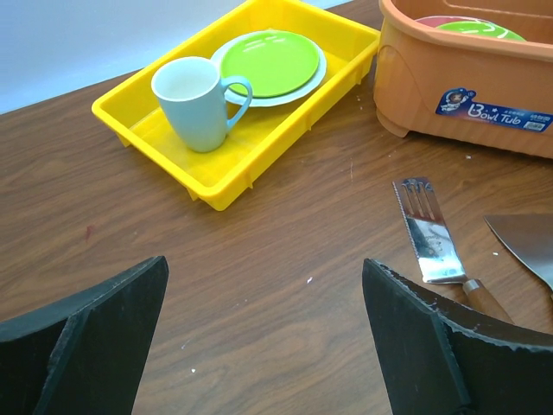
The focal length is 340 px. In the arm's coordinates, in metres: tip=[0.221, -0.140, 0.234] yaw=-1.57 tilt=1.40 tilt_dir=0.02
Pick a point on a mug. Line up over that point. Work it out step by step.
Mug: pixel (188, 86)
Going straight down, the gripper lands at: (290, 352)
Offset right in the picture ≈ -0.119 m
Offset up in the picture ≈ 0.300 m
Picture right, in the arm's axes = (cos(yaw), sin(yaw)) = (cos(-1.57), sin(-1.57)) = (0.001, -1.000)
Picture up, in the arm's axes = (-sin(yaw), cos(yaw)) = (1.000, 0.001)
Move = offset right × picture right + offset up × picture up = -0.119 × (0.001, -1.000) + 0.300 × (1.000, 0.001) = (0.300, 0.119) m
Target = tip + move = (0.221, -0.140) + (0.300, 0.119) = (0.521, -0.021) m
Length of the move = √(0.300² + 0.119²) = 0.323 m
Lined up before the move (within 0.02 m)? 0.323 ≥ 0.02, so no
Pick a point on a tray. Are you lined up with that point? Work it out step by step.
Tray: pixel (260, 130)
Going straight down, the gripper lands at: (290, 352)
Offset right in the picture ≈ -0.038 m
Offset up in the picture ≈ 0.301 m
Picture right, in the arm's axes = (cos(yaw), sin(yaw)) = (cos(-1.57), sin(-1.57)) = (0.001, -1.000)
Picture up, in the arm's axes = (-sin(yaw), cos(yaw)) = (1.000, 0.001)
Move = offset right × picture right + offset up × picture up = -0.038 × (0.001, -1.000) + 0.301 × (1.000, 0.001) = (0.301, 0.038) m
Target = tip + move = (0.221, -0.140) + (0.301, 0.038) = (0.522, -0.102) m
Length of the move = √(0.301² + 0.038²) = 0.303 m
Lined up (within 0.02 m)? 0.303 ≥ 0.02, so no
